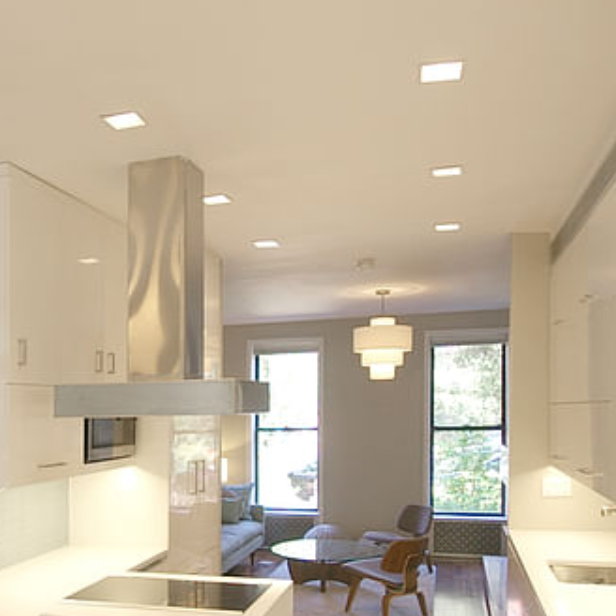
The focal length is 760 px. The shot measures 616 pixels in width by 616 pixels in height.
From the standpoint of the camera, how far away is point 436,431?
29.4 feet

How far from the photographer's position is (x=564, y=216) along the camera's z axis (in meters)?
4.29

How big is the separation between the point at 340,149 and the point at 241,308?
500 centimetres

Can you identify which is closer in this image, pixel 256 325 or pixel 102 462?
pixel 102 462

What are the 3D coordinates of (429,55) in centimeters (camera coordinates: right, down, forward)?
(33, -70, 233)

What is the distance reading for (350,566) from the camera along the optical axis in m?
6.44

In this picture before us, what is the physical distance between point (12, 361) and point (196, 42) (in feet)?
5.17

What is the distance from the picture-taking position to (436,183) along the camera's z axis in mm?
3595

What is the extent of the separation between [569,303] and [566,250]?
33cm

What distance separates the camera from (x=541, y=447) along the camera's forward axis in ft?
15.1

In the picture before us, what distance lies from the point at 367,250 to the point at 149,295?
2.15 metres

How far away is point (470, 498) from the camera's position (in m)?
8.79

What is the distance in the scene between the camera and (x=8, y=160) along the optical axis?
3077mm

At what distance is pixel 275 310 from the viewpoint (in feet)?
27.2

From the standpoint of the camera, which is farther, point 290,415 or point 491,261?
point 290,415

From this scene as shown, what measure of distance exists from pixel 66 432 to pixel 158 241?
1058 mm

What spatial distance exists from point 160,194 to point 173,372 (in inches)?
29.0

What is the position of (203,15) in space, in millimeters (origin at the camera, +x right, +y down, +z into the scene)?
(-274, -735, 2037)

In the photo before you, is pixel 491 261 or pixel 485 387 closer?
pixel 491 261

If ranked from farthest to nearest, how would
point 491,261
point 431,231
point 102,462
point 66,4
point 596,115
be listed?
point 491,261 > point 431,231 > point 102,462 > point 596,115 > point 66,4

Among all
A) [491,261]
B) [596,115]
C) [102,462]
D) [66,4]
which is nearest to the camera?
[66,4]

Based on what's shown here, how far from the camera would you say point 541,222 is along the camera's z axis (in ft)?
14.6

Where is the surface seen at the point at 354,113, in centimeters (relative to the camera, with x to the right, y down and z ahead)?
(14, -64, 273)
